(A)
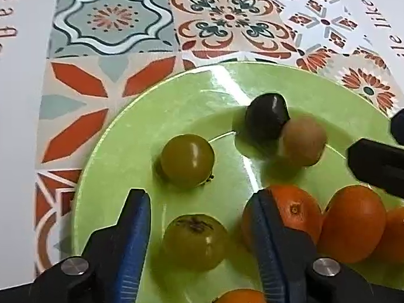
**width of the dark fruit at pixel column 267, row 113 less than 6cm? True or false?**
True

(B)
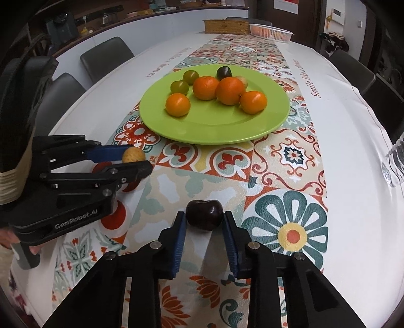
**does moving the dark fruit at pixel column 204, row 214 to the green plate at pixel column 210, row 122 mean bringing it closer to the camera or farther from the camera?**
Farther

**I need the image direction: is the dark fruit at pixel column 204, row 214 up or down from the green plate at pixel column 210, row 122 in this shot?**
Down

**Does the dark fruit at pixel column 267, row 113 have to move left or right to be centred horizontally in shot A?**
Left

